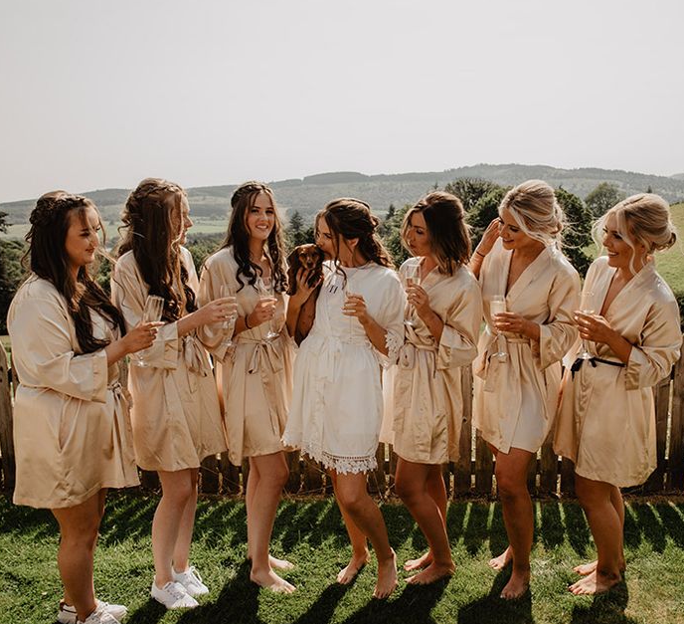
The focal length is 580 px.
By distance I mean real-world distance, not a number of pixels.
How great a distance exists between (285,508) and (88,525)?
7.29ft

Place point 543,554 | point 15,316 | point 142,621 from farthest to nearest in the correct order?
point 543,554
point 142,621
point 15,316

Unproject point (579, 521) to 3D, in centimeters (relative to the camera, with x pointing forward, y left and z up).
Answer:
(506, -210, -186)

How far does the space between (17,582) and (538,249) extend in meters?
4.57

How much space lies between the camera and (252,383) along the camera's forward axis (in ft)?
13.6

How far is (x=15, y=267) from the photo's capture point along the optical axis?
82.8ft

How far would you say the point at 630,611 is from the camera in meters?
3.86

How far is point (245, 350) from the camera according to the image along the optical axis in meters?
4.16

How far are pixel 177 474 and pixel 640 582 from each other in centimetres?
343

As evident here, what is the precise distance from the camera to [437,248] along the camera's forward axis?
383 cm

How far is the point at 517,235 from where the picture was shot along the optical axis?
3.75 metres

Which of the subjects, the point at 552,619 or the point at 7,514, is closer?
the point at 552,619

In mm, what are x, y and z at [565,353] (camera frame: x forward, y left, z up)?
(3797, -1476, -276)

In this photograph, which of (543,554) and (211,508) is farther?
(211,508)

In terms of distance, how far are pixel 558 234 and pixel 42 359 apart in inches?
128

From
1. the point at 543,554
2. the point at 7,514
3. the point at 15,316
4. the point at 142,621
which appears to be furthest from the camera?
the point at 7,514

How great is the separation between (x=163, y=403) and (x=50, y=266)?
112cm

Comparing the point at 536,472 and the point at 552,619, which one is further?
the point at 536,472

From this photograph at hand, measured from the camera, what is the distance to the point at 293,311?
412 cm

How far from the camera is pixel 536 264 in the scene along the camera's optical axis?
12.5ft

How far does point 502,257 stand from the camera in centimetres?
405

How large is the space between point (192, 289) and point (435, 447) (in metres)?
2.04

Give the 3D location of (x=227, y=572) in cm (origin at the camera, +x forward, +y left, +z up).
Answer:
(447, 88, -201)
